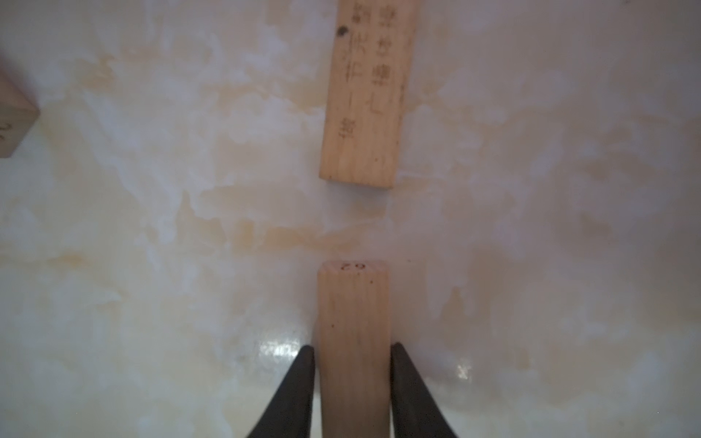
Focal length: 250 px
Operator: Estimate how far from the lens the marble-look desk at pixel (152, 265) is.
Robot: 0.102 meters.
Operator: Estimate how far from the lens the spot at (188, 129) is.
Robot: 0.096 meters.
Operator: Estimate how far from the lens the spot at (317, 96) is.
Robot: 0.091 meters.
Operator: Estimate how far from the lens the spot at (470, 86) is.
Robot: 0.085 meters.
